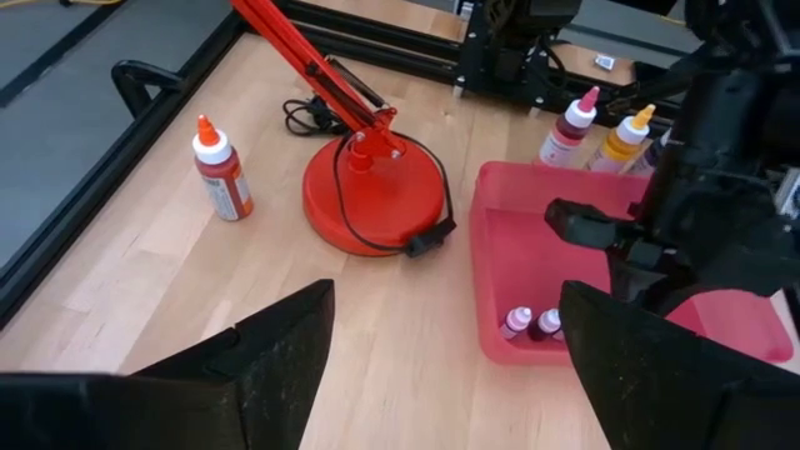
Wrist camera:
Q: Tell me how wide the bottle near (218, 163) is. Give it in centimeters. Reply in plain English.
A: The bottle near (218, 163) is approximately 3.3 centimetres in width.
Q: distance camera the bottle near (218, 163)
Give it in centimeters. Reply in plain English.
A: The distance between the lens and the bottle near (218, 163) is 33.3 centimetres.
